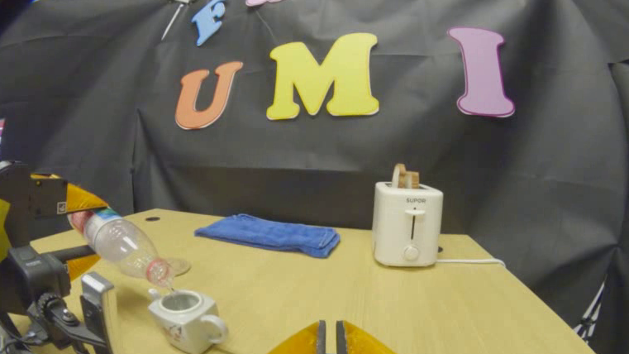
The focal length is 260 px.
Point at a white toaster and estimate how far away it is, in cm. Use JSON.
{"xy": [407, 208], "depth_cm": 45.0}
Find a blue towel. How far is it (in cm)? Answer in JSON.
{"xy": [250, 231], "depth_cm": 62.3}
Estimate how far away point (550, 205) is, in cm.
50.8
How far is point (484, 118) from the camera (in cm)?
53.4
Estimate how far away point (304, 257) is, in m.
0.527
